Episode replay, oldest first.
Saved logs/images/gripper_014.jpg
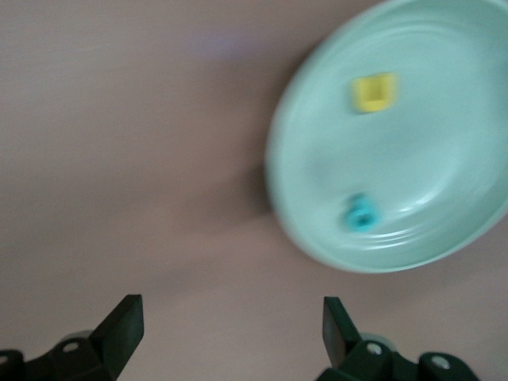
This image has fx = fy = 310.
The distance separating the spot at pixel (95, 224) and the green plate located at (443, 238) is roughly 288 mm.
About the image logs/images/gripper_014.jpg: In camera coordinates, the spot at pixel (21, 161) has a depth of 217 mm.
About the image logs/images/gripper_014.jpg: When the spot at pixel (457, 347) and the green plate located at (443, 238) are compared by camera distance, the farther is the spot at pixel (457, 347).
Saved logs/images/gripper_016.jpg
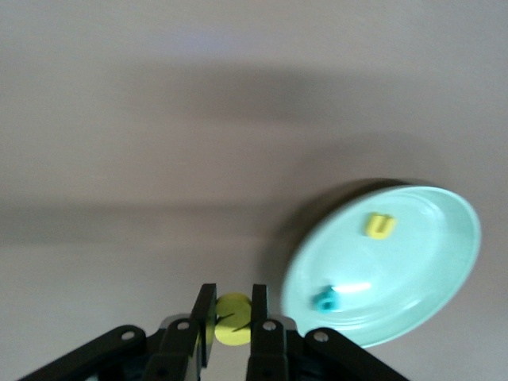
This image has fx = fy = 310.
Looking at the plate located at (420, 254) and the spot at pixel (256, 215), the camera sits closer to the spot at pixel (256, 215).
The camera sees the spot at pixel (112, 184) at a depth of 227 mm.
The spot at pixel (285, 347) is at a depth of 106 mm.
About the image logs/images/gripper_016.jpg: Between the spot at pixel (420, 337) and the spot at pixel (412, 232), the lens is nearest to the spot at pixel (412, 232).
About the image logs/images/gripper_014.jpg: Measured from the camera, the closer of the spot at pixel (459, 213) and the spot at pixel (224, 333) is the spot at pixel (459, 213).
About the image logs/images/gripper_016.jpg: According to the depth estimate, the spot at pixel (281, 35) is 206 mm from the camera.
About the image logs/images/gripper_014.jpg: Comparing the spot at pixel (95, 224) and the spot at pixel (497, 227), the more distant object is the spot at pixel (497, 227).
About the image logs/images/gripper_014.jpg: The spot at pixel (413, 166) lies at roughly 242 mm from the camera.
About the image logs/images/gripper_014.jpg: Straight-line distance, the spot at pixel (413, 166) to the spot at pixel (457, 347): 250 mm.
